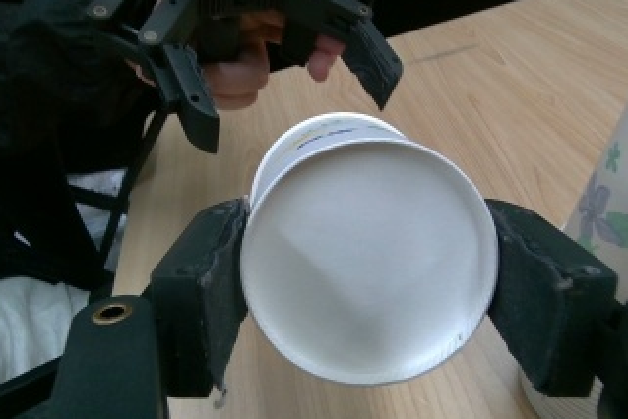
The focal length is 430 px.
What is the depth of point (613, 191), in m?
0.121
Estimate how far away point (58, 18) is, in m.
0.271
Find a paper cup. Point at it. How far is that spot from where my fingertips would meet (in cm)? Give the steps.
Where the fingertips would meet: at (361, 241), depth ~ 11.2 cm
Paper cup: at (371, 239), depth ~ 8.5 cm
Ahead = object depth - fingertip depth = 8.5 - 11.2 = -2.7 cm
Right of the fingertips ~ 0.0 cm
Down from the fingertips ~ -0.2 cm
Total distance = sqrt(ahead**2 + right**2 + down**2) = sqrt((-2.7)**2 + 0.0**2 + (-0.2)**2) = 2.7 cm
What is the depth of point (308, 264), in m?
0.085
